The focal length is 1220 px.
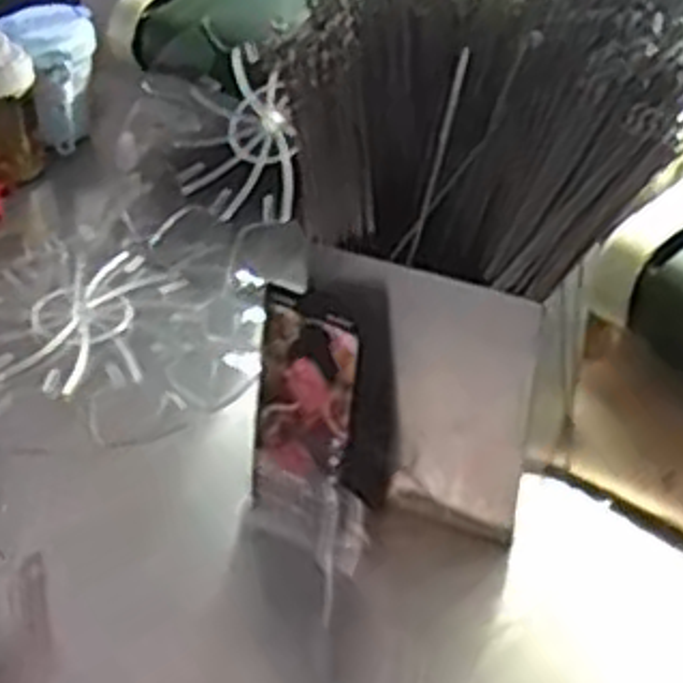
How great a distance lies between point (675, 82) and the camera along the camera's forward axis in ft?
1.953

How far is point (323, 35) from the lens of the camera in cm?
67.7

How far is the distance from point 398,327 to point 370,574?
0.507 feet

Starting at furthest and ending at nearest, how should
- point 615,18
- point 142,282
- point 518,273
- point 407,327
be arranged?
1. point 142,282
2. point 407,327
3. point 518,273
4. point 615,18

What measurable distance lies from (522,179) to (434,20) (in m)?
0.113

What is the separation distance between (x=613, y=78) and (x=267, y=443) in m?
0.343

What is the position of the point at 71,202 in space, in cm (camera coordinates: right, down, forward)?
(-26.8, -13.7, 119.4)

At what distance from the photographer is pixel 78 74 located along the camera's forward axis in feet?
3.922

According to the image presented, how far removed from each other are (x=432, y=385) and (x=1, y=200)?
21.68 inches

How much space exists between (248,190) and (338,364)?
1.197 ft

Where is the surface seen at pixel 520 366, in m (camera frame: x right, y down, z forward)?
(0.111, 0.015, 0.776)

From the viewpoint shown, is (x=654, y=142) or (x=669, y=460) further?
(x=669, y=460)

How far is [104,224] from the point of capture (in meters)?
1.200

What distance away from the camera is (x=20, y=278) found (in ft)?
3.462

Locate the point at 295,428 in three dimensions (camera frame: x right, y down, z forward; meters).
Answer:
(-0.031, 0.057, 0.812)

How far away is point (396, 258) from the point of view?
0.744m

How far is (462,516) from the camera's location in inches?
30.08

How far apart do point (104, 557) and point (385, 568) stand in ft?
0.599

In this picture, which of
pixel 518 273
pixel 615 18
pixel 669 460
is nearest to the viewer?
pixel 615 18

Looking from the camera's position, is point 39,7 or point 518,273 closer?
point 518,273

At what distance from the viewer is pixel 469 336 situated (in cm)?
78.1

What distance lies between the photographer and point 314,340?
788 mm

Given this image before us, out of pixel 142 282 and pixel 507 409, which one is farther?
pixel 142 282
